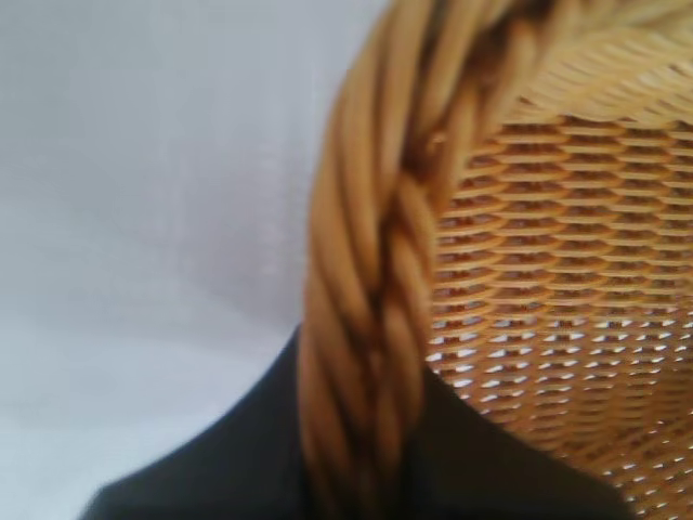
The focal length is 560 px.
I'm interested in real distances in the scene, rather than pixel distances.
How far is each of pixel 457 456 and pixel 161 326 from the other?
0.492 feet

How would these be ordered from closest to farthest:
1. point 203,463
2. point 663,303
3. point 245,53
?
1. point 203,463
2. point 245,53
3. point 663,303

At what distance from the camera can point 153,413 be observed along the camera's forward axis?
0.20 m

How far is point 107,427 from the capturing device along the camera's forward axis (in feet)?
0.66

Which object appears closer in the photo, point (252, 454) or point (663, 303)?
point (252, 454)

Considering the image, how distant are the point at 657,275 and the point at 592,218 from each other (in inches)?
1.51

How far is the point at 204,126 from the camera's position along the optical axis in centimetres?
17.6

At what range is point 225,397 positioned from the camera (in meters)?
0.21

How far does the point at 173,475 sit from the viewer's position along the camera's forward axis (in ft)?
0.20

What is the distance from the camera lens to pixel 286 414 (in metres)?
0.08

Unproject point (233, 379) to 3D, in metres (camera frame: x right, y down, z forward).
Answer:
(-0.045, 0.050, 0.210)

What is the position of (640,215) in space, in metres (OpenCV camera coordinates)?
(0.103, -0.011, 0.202)

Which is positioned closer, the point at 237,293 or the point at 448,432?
the point at 448,432

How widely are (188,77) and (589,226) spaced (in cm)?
14.4

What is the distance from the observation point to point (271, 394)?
0.09m

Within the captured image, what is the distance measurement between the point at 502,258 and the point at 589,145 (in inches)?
1.87

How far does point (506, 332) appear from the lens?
0.20m

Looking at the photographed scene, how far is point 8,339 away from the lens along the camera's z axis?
181mm

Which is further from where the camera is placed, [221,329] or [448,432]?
[221,329]

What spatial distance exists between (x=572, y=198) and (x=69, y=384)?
184 millimetres

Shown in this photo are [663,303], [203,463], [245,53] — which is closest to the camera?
[203,463]

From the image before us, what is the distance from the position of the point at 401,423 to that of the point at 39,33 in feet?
0.48

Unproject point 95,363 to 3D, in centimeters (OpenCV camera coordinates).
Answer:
(-8.8, 4.0, 19.2)
